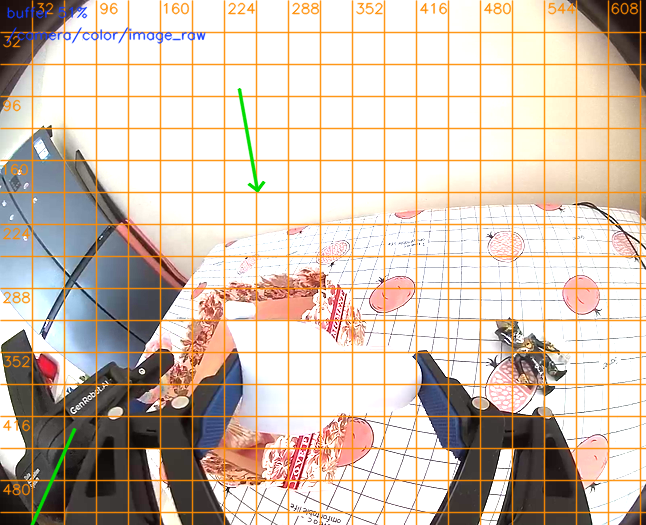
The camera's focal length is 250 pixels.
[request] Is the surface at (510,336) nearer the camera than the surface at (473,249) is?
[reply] Yes.
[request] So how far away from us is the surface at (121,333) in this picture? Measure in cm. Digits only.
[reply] 109.3
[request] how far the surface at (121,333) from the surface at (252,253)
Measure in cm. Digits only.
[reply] 117.9
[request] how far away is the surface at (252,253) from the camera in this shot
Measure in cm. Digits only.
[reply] 65.9
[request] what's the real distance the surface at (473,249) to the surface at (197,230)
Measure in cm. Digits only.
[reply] 102.6
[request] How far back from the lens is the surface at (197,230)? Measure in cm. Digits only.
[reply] 96.3
